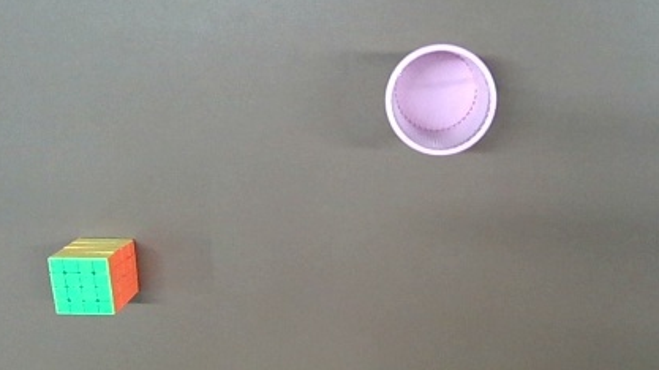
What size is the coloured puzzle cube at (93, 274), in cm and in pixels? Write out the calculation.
Real size: about 7.5 cm
Edges: (93, 239), (93, 313)
Size in pixels = 313 - 239 = 74 px
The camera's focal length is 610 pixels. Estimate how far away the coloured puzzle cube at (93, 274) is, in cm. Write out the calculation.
Depth = focal length * real size / size in pixels = 610 * 7.5 / 74 = 61.8 cm
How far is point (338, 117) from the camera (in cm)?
60.1
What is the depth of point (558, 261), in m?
0.63
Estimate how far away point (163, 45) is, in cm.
58.7
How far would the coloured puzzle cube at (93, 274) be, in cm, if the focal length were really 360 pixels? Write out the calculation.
Depth = focal length * real size / size in pixels = 360 * 7.5 / 74 = 36.5 cm
